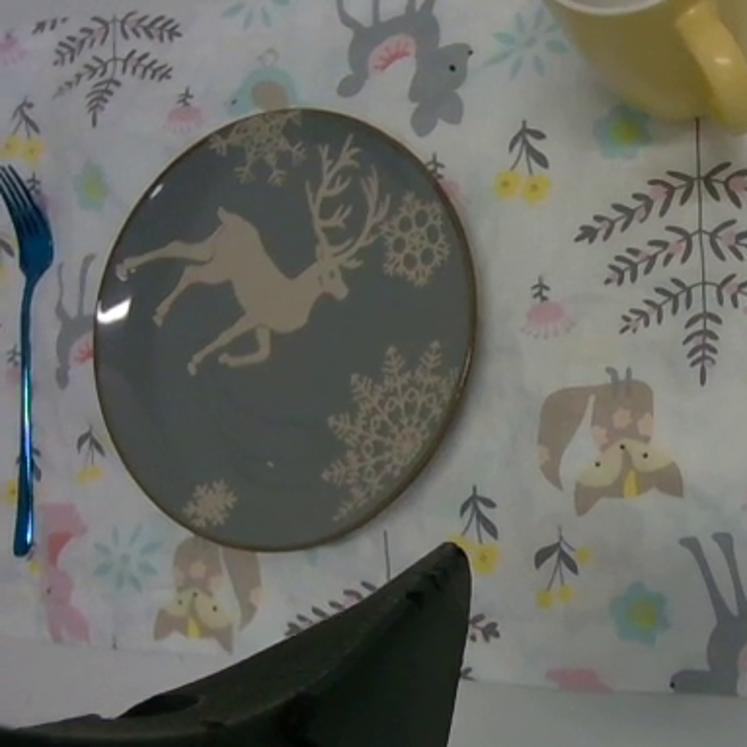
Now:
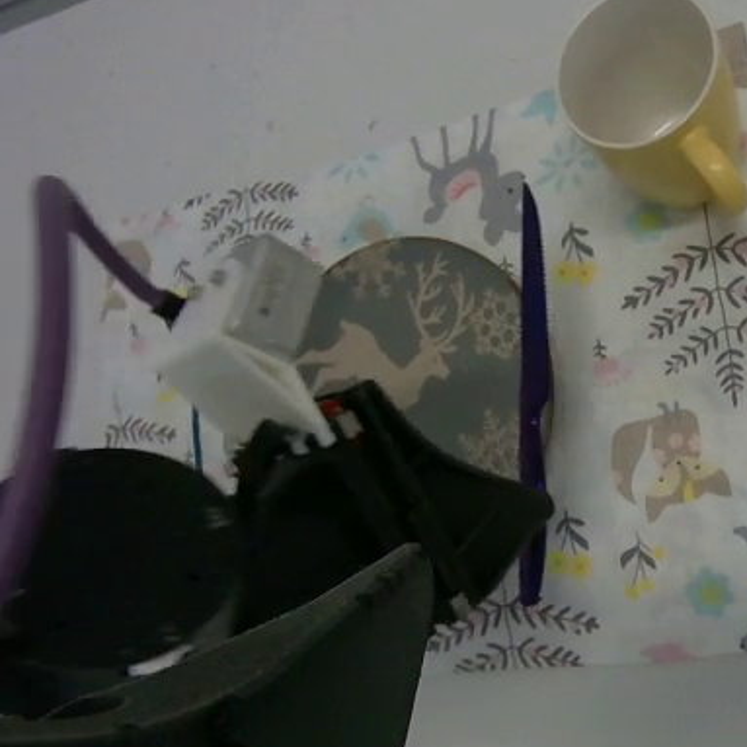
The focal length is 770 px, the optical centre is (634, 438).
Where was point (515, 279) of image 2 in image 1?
[444, 185]
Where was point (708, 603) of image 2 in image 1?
[637, 626]
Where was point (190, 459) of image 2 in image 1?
[14, 359]
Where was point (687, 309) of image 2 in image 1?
[658, 252]
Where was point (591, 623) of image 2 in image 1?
[491, 629]
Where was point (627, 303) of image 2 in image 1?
[582, 234]
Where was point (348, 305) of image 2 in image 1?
[229, 189]
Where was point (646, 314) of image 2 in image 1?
[605, 253]
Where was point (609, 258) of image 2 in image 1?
[567, 173]
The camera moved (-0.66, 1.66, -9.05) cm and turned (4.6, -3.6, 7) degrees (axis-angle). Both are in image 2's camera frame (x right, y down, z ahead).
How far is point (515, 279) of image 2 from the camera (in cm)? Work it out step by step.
Same point in image 1: (444, 185)
Lens distortion: small
With the camera's turn undone = (444, 185) rotated by (-4.6, 3.6, -7) degrees = (473, 276)
Shift in x = 473 - 515 = -42 px
Pixels from centre = 473 - 634 = -161 px
Depth = (focal length * move right - pixels from centre * move ahead) / shift = (770 * (-0.66) - (-161) * (-9.05)) / (-42) = (-508.2 - 1457.05) / (-42) = -1965.25 / (-42) = 46.8 cm
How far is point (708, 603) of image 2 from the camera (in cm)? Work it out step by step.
Same point in image 1: (637, 626)
Lens distortion: small
With the camera's turn undone = (637, 626) rotated by (-4.6, 3.6, -7) degrees = (713, 689)
Shift in y = 689 - 603 = 86 px
Pixels from centre = 689 - 438 = 251 px
Depth = (focal length * move down - pixels from centre * move ahead) / shift = (770 * 1.66 - 251 * (-9.05)) / 86 = (1278.2 - (-2271.55)) / 86 = 3549.75 / 86 = 41.3 cm
